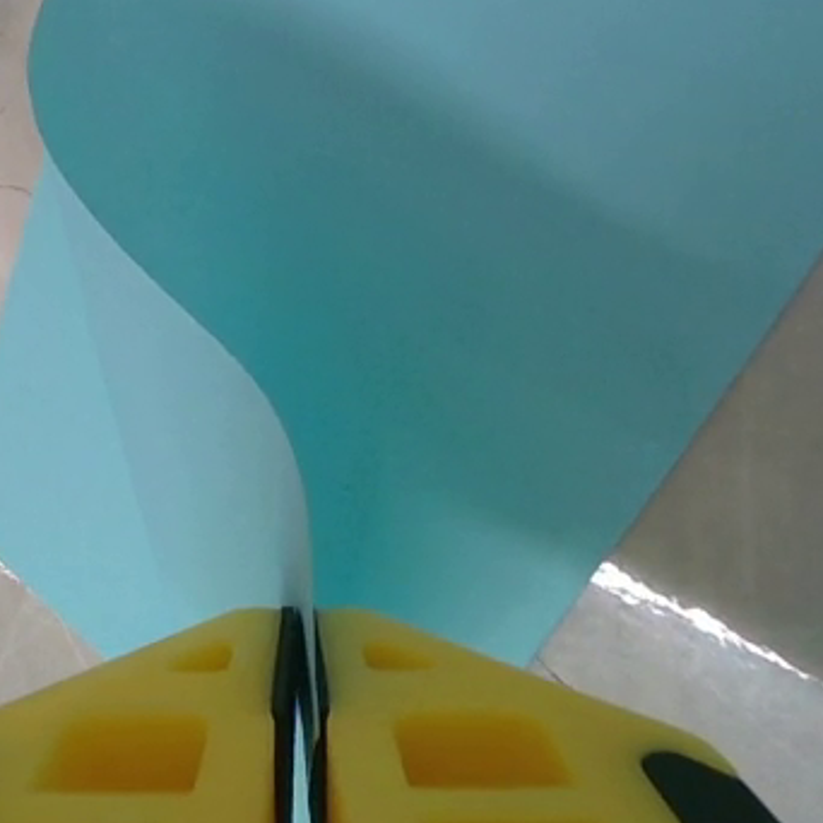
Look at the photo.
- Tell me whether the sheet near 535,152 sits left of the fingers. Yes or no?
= No
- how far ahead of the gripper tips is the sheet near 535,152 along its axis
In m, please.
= 0.033
